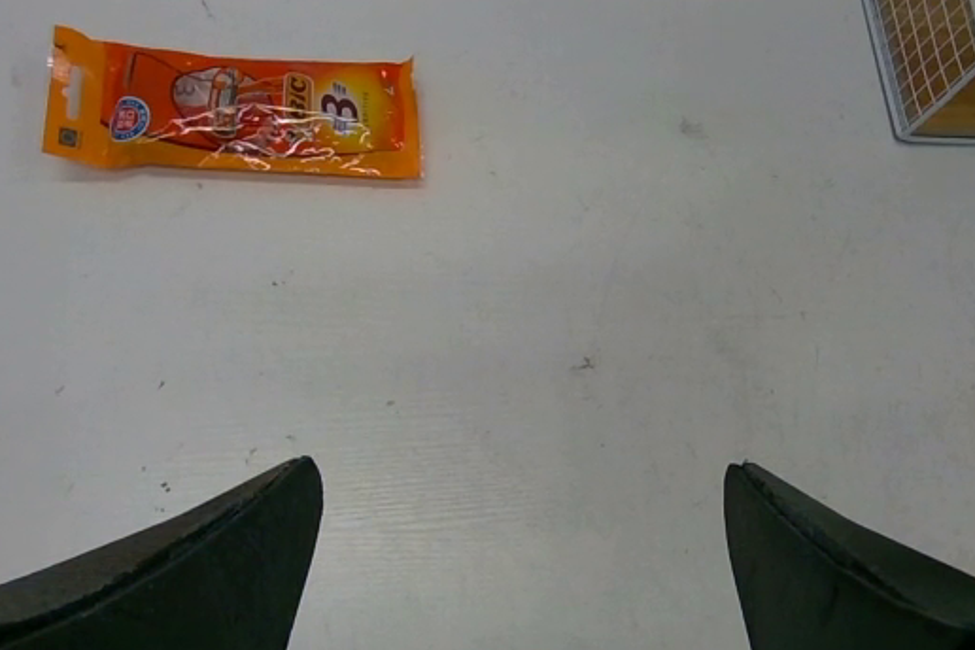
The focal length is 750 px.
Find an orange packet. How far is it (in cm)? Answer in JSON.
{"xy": [127, 106], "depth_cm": 37.5}
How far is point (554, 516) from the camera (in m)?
0.383
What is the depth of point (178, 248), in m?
0.384
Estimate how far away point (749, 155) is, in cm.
46.3
